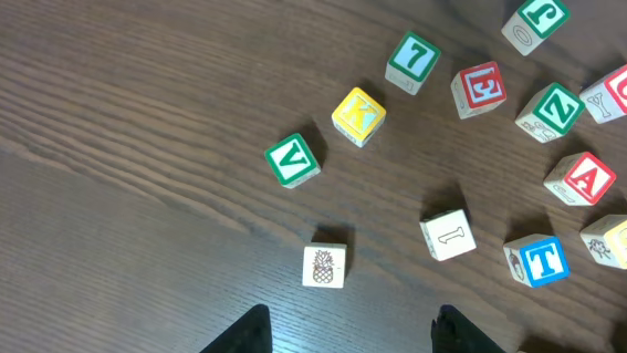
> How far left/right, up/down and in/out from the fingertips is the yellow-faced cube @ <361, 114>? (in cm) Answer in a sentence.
0.9 cm to the right, 1.2 cm up and 19.6 cm forward to get there.
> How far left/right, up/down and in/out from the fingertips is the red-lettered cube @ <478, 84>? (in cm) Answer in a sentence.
9.6 cm to the right, 3.2 cm up and 20.5 cm forward to get there.
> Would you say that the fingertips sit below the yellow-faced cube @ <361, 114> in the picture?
Yes.
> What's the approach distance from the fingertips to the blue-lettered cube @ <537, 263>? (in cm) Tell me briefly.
14.3 cm in the pointing direction.
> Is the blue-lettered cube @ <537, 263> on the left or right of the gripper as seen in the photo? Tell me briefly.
Right, no doubt.
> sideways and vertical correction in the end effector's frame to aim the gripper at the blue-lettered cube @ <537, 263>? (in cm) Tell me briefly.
Move 13.8 cm to the right and 8.4 cm down.
